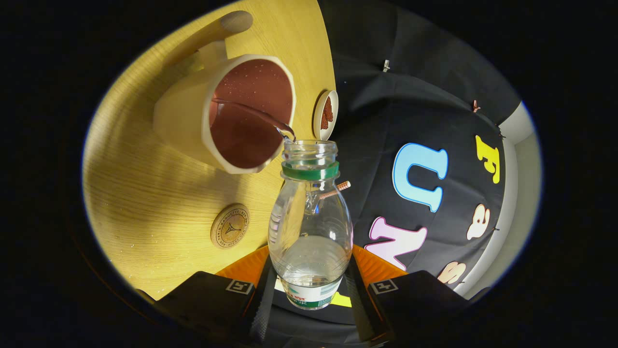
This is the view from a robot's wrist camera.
Point to the small white dish, then give the depth in millimetres.
Answer:
[326, 115], 498 mm
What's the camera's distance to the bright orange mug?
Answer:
This image doesn't seem to have a bright orange mug in it.
What distance is the cream mug from the camera at?
Answer:
126 mm
If I drew a straight line from the surface at [407, 76] to the surface at [411, 234], how long would it be?
Answer:
993 mm
is the black cloth wall @ [425, 96] more distant from the lens than the surface at [274, 255]
Answer:
yes
Let me know the depth of the surface at [398, 233].
Answer:
562 mm
